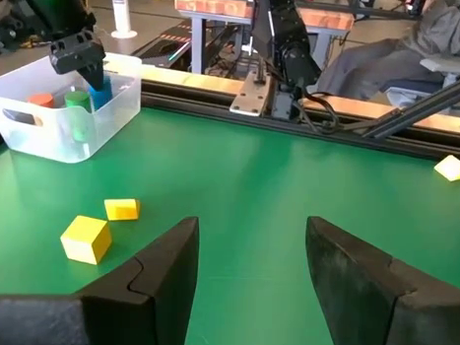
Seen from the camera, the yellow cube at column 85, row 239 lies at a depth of 27.4 centimeters.
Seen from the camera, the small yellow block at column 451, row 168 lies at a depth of 43.1 centimeters.
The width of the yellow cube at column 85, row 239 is 4.2 centimeters.
